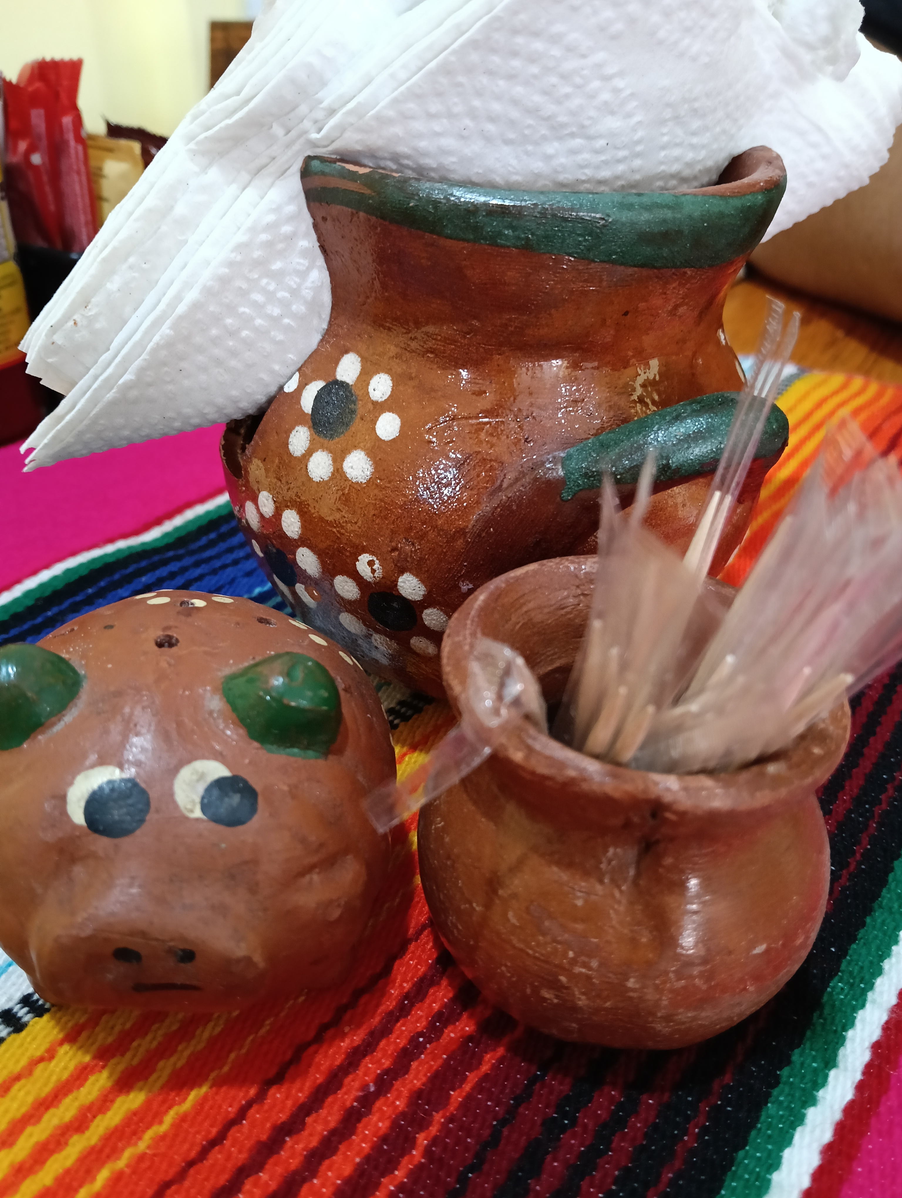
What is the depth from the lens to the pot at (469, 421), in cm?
19.5
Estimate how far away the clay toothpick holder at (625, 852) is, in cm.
14.0
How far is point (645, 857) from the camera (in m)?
0.111
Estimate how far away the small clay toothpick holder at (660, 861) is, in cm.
14.0
